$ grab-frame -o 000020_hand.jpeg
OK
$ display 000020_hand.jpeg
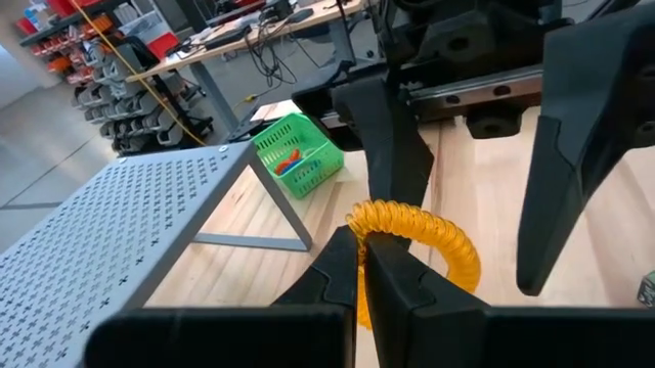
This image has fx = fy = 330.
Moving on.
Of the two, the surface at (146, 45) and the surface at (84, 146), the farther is the surface at (84, 146).
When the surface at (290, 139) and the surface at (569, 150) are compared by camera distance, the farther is the surface at (290, 139).
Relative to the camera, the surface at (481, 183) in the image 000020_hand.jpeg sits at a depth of 15 inches.
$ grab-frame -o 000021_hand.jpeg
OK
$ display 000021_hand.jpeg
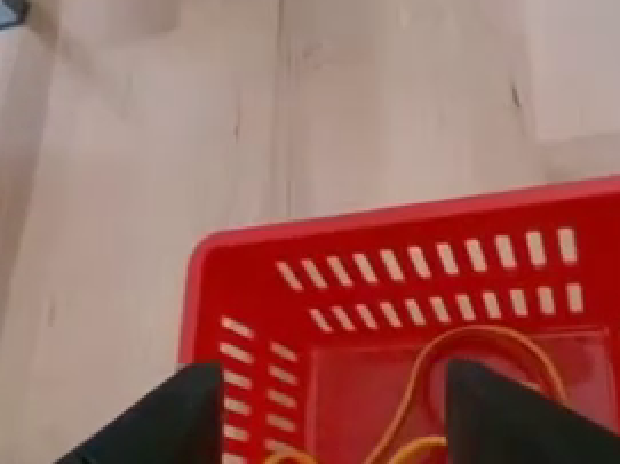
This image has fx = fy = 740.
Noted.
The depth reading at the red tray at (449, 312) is 8 inches.
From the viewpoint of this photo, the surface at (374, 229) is 7 inches away.
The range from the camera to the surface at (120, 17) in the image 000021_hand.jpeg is 13 inches.
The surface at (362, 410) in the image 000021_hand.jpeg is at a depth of 9 inches.
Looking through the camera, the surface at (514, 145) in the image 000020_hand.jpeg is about 16 inches away.
